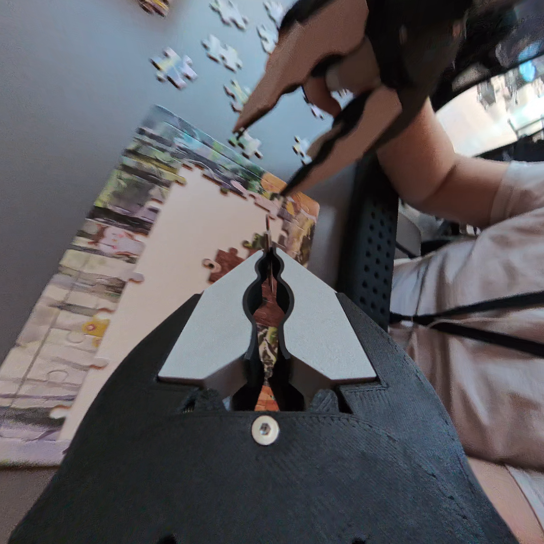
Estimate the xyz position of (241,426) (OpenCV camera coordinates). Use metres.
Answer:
(-0.007, 0.034, 0.051)

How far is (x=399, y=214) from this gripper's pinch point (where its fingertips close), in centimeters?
55.3

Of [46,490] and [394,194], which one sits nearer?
[46,490]

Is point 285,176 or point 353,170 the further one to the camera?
point 353,170

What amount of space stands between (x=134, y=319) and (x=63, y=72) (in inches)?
8.41

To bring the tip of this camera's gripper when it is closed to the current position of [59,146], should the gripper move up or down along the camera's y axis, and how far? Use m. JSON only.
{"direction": "up", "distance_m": 0.085}

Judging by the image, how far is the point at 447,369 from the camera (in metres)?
0.306

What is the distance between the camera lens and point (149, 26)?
0.235 metres

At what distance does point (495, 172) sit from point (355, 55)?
33.1cm

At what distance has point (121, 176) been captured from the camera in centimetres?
19.9

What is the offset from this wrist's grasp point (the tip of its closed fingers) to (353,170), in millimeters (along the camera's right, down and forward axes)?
(130, -147, 210)

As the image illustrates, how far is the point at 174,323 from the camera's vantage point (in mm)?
82

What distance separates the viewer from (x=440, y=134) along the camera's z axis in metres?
0.321

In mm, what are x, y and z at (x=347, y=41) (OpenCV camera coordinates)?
(44, -134, 133)

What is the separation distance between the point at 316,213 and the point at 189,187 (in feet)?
0.536

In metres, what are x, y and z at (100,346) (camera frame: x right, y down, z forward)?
(-0.130, 0.056, 0.173)

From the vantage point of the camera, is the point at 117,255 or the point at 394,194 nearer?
the point at 117,255

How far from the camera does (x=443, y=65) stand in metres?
0.153

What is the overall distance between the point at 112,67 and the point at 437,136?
391 millimetres

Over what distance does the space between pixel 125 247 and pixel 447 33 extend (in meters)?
0.273

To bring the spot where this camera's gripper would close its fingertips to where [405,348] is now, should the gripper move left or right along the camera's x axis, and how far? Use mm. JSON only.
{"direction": "right", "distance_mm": 203}

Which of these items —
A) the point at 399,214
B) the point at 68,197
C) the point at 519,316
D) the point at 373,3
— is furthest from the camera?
the point at 399,214

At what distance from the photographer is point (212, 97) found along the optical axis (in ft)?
0.847

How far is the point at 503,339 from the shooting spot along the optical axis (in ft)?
0.875

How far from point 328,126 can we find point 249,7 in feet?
0.603

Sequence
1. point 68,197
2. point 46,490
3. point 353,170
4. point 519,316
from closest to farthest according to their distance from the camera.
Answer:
point 46,490, point 68,197, point 519,316, point 353,170

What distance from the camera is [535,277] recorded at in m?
0.279
